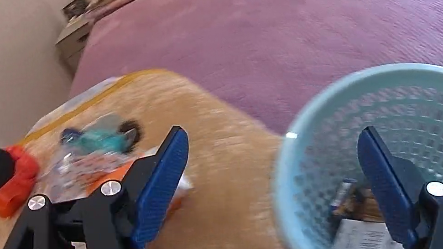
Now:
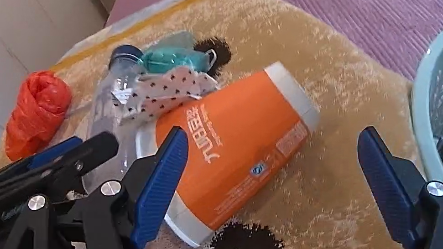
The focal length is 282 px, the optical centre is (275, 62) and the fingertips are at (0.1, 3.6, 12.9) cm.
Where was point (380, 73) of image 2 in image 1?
[251, 143]
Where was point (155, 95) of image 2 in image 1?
[83, 171]
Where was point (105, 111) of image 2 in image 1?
[56, 181]
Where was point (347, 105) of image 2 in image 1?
[215, 174]
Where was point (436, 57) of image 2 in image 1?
[308, 120]
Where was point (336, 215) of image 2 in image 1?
out of view
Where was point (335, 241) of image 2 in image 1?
out of view
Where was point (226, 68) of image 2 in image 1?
[137, 145]
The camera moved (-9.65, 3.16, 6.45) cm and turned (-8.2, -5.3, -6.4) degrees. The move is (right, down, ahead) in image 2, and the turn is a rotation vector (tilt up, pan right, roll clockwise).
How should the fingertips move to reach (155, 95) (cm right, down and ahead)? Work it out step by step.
Match in image 1: (83, 171)
Lens distortion: too large to triangulate
Depth by eye ≈ 17.9 cm
Right of the camera ≈ -8.2 cm
Down from the camera ≈ 2.2 cm
Offset = (right, down, depth) − fingertips = (-8.2, 2.2, 17.9) − (0.1, 3.6, 12.9) = (-8.3, -1.4, 5.0) cm
Would the fingertips close on that exact spot? no
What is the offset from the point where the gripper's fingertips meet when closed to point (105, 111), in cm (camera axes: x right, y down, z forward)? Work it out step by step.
Match in image 1: (56, 181)
Lens distortion: too large to triangulate
Depth by eye ≈ 19.3 cm
Right of the camera ≈ -13.6 cm
Down from the camera ≈ 3.9 cm
Offset = (right, down, depth) − fingertips = (-13.6, 3.9, 19.3) − (0.1, 3.6, 12.9) = (-13.7, 0.3, 6.4) cm
Would the fingertips close on that exact spot? no
